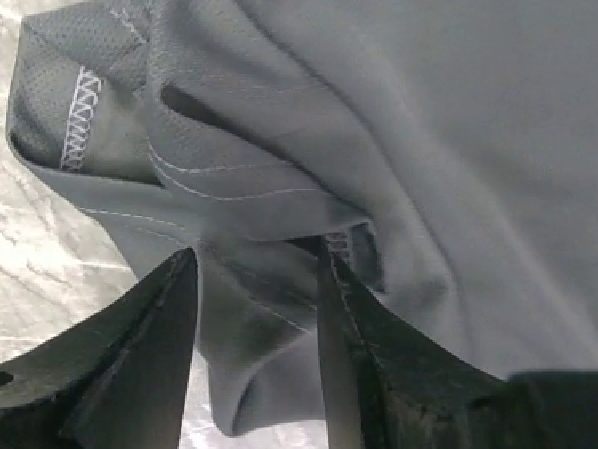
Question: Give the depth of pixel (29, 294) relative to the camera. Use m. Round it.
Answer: 0.19

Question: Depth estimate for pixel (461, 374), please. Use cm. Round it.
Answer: 8

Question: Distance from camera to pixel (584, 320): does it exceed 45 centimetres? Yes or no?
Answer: No.

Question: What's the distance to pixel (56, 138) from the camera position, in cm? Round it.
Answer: 15

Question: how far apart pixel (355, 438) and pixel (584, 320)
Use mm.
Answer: 135

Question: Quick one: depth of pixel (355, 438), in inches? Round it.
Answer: 3

